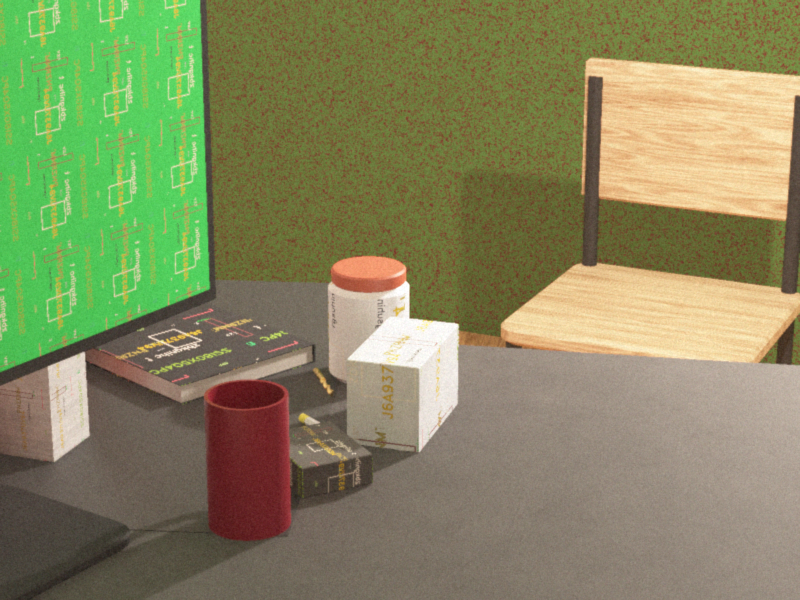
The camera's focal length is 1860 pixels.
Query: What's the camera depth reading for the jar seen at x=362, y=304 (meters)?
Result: Approximately 1.78 meters
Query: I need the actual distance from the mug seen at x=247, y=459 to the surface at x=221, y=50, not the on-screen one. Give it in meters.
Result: Approximately 3.22 meters
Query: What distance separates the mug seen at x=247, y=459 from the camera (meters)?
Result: Approximately 1.47 meters
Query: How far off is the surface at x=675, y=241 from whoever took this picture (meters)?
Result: Approximately 4.22 meters
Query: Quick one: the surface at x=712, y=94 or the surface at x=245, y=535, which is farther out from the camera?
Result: The surface at x=712, y=94
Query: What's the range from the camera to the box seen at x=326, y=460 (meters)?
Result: Approximately 1.58 meters
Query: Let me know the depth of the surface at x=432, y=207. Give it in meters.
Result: Approximately 4.46 meters
